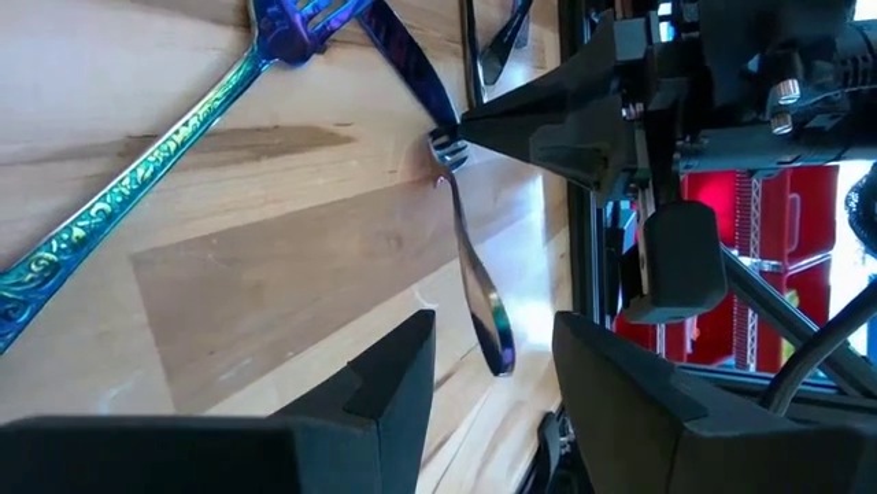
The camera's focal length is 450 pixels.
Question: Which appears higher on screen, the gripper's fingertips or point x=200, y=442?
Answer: the gripper's fingertips

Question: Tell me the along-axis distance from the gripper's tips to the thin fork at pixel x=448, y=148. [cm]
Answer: about 12.2 centimetres

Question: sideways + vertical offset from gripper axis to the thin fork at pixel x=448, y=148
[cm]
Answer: 0.8 centimetres left, 2.9 centimetres up

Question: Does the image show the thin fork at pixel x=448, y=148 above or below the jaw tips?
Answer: above

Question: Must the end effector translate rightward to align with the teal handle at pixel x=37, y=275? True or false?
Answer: false

